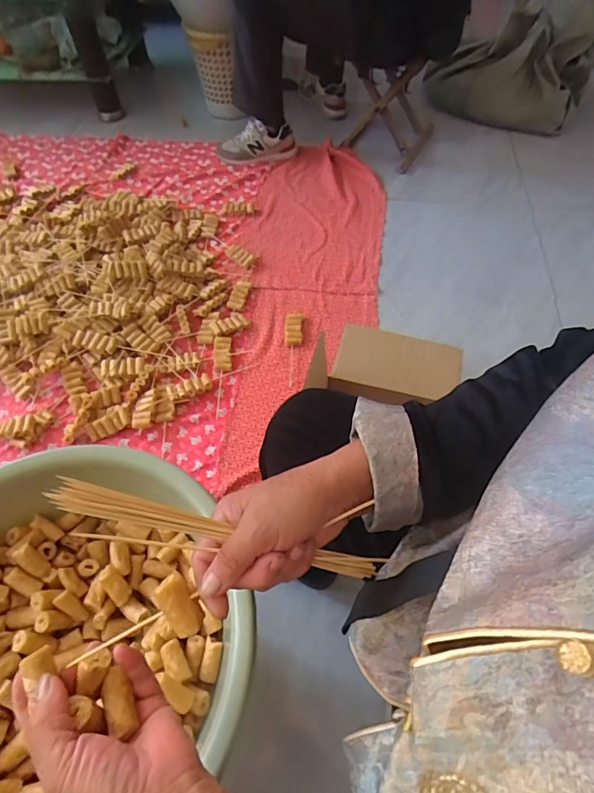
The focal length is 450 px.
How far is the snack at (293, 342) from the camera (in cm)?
108.1
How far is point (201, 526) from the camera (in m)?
0.31
